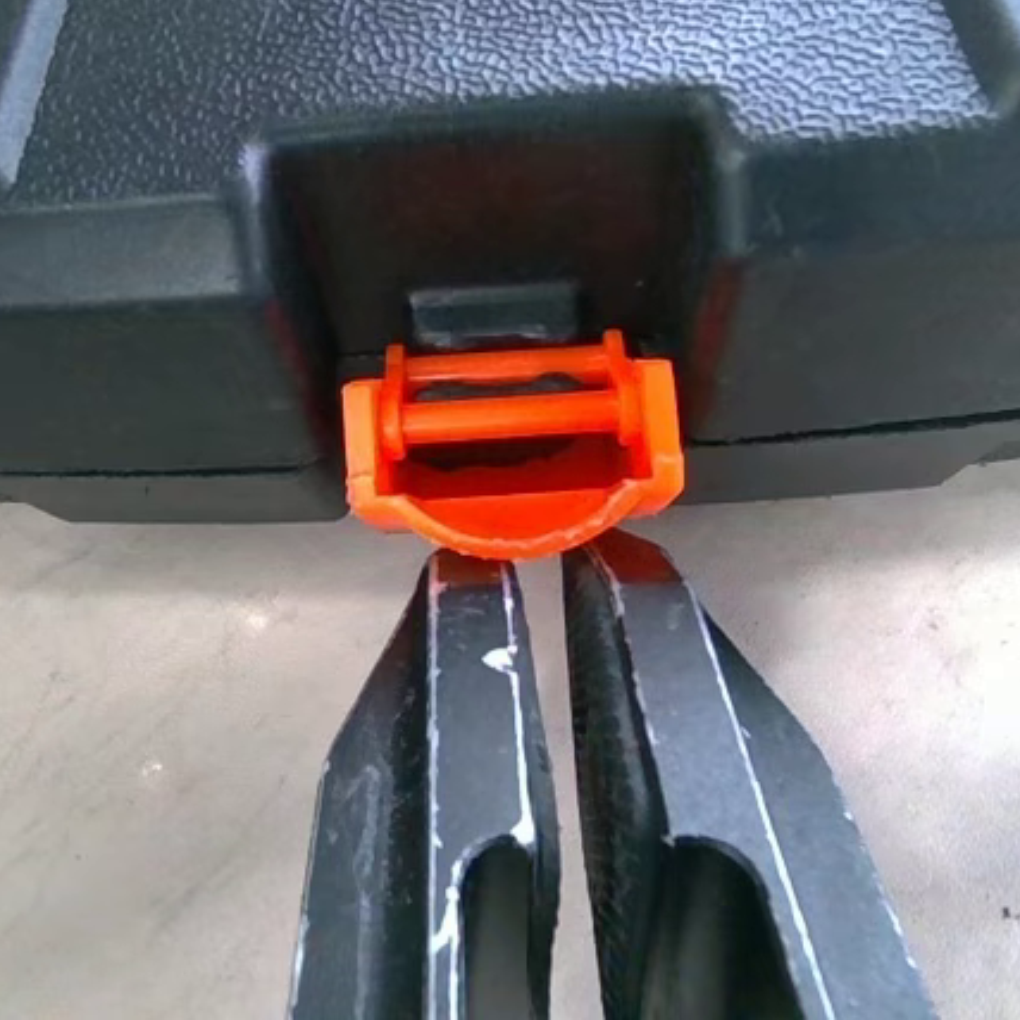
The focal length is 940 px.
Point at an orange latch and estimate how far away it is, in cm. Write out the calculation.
Pixel: (511, 453)
Edges: (346, 459), (676, 437)
Apparent size = √((676 − 346)² + (459 − 437)²) = 331 px
True size ≈ 2.8 cm
Depth = focal length × true size / apparent size = 940 × 2.8 / 331 = 8.0 cm
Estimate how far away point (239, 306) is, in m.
0.075
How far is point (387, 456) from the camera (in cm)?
8.2
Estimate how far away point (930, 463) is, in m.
0.104
